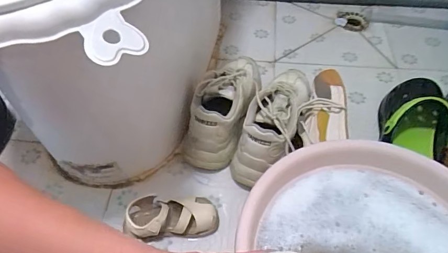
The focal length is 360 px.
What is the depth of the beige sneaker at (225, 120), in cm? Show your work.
Edge pixels: (241, 56), (196, 167)
Physical span parallel to the image plane ≈ 24.1 cm
Span in pixels = √((241 - 196)² + (167 - 56)²) = 120 px
Depth = focal length × physical span / span in pixels = 360 × 24.1 / 120 = 72.3 cm
